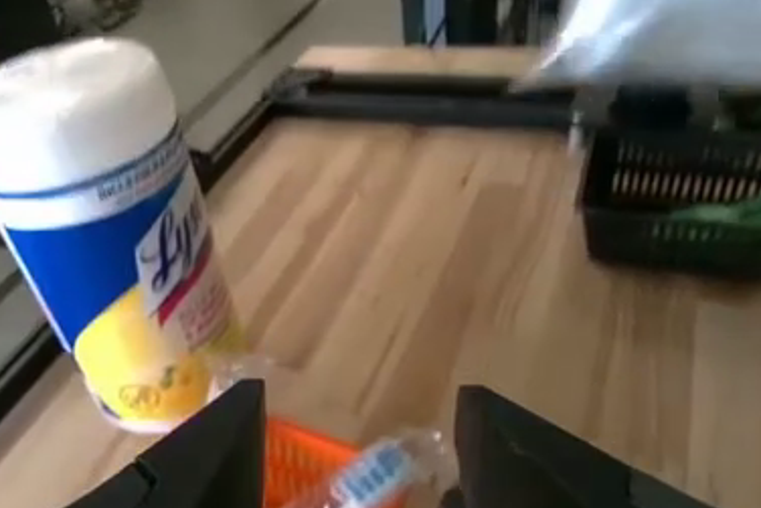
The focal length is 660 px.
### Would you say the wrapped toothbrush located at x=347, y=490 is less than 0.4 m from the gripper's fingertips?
yep

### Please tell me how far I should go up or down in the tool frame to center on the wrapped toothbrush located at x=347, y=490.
down 0.117 m

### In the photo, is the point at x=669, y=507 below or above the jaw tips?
below

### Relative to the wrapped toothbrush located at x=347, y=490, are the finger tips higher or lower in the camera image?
higher

